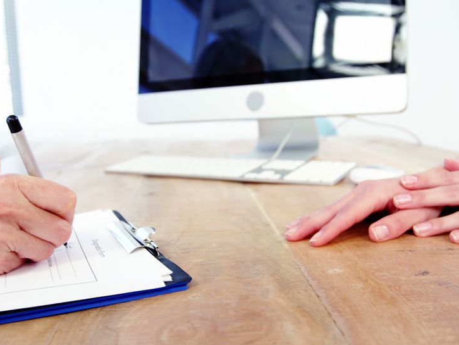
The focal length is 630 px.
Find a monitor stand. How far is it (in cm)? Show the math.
Position in the image: (290, 134)
Edge pixels: (257, 142), (318, 136)
Size in pixels = sqrt((318 - 257)^2 + (142 - 136)^2) = 61 px
True size: about 11.2 cm
Distance from the camera = focal length * true size / size in pixels = 630 * 11.2 / 61 = 115.7 cm
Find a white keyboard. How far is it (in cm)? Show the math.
Position in the image: (236, 169)
Edge pixels: (107, 168), (355, 165)
Size in pixels = sqrt((355 - 107)^2 + (168 - 165)^2) = 248 px
True size: about 38.4 cm
Distance from the camera = focal length * true size / size in pixels = 630 * 38.4 / 248 = 97.5 cm
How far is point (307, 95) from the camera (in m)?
1.006
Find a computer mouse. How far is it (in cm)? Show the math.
Position in the image: (373, 173)
Edge pixels: (347, 175), (403, 171)
Size in pixels = sqrt((403 - 347)^2 + (175 - 171)^2) = 56 px
True size: about 7.9 cm
Distance from the camera = focal length * true size / size in pixels = 630 * 7.9 / 56 = 88.9 cm
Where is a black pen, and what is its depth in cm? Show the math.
Position in the image: (24, 147)
Edge pixels: (10, 115), (66, 245)
Size in pixels = sqrt((66 - 10)^2 + (245 - 115)^2) = 142 px
True size: about 13.8 cm
Distance from the camera = focal length * true size / size in pixels = 630 * 13.8 / 142 = 61.2 cm
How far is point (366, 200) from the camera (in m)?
0.663
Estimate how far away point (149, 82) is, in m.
1.160
